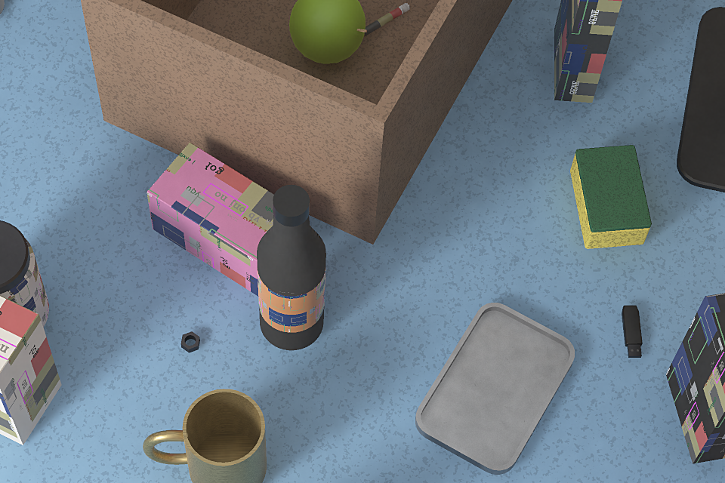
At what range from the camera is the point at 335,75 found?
166.9 centimetres

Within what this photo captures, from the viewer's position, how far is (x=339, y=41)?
5.288ft

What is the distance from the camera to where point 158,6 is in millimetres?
1603

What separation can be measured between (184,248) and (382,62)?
0.951ft

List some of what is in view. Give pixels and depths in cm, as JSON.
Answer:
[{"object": "box", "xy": [212, 213], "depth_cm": 150.8}, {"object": "mug", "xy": [217, 439], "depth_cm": 148.0}]

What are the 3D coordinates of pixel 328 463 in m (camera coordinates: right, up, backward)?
(-0.030, -0.199, -1.477)

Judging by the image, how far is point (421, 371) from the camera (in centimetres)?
152.2

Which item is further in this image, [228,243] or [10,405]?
[228,243]

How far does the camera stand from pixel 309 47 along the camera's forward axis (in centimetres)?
161.9

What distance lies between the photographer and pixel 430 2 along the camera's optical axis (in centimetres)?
171.6

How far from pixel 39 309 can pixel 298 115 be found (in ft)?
0.975

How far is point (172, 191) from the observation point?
4.979ft

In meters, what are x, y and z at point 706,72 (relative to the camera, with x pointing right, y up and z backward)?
(0.351, 0.173, -1.679)

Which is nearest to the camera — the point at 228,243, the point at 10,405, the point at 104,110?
the point at 10,405

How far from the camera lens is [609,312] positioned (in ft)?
5.112

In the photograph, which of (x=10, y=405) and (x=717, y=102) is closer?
(x=10, y=405)

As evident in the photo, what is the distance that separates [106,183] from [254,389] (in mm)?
263

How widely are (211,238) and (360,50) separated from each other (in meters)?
0.293
